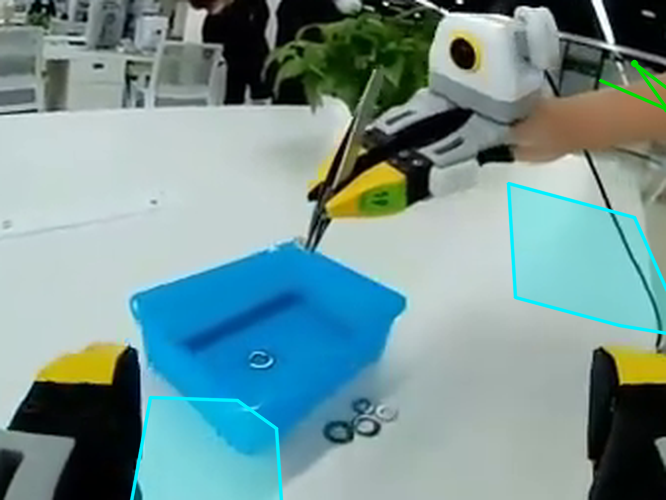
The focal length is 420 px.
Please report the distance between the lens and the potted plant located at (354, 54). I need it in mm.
699
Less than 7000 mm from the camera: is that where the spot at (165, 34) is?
Yes.
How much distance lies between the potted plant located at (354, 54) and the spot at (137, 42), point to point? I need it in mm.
3286
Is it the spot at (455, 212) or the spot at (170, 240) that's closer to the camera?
spot at (170, 240)
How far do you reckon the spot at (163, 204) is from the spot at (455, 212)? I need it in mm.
454
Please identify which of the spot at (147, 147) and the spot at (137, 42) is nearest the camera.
spot at (147, 147)
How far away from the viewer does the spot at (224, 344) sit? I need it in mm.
308
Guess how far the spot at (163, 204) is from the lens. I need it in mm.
509
